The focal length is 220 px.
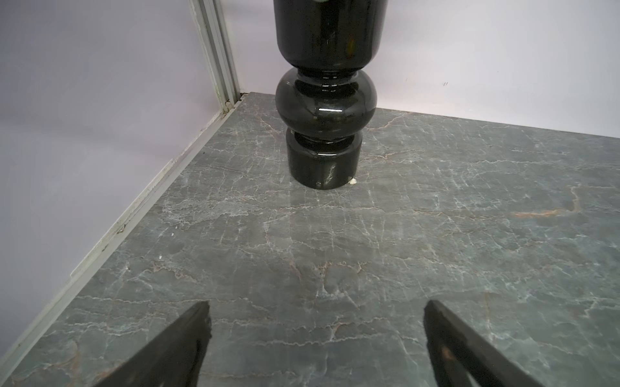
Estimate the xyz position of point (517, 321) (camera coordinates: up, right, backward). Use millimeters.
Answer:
(-100, 167, -177)

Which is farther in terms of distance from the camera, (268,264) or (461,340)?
(268,264)

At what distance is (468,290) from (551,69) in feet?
1.18

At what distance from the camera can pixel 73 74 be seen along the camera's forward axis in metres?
0.21

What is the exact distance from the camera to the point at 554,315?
0.18 meters

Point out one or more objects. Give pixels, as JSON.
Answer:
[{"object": "black vase", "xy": [323, 110]}]

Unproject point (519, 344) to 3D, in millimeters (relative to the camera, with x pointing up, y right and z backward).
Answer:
(-111, 158, -166)

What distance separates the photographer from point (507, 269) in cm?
20.4

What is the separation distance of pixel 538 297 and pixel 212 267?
29.1 cm

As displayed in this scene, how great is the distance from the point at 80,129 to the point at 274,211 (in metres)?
0.21

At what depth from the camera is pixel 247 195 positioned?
0.26 m

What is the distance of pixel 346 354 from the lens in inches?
6.41

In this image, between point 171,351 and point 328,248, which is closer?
point 171,351

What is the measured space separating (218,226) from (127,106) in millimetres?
183

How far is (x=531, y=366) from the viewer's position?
0.518ft

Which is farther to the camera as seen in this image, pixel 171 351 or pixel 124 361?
pixel 124 361

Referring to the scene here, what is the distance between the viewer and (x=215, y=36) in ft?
1.24

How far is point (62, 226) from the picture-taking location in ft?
0.71
